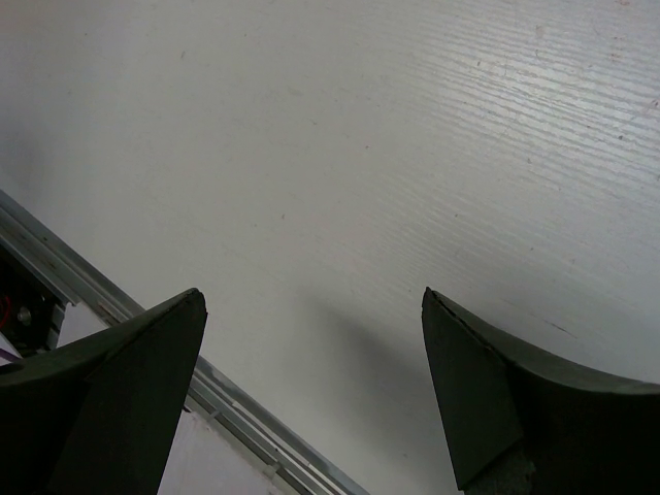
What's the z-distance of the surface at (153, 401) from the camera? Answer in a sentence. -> The surface at (153, 401) sits about 10.5 centimeters away.
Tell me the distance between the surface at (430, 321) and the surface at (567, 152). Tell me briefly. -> roughly 11.9 centimeters
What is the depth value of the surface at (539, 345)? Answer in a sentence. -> I'd estimate 20.5 centimeters.
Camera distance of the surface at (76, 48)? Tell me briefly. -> 35.0 centimeters from the camera.
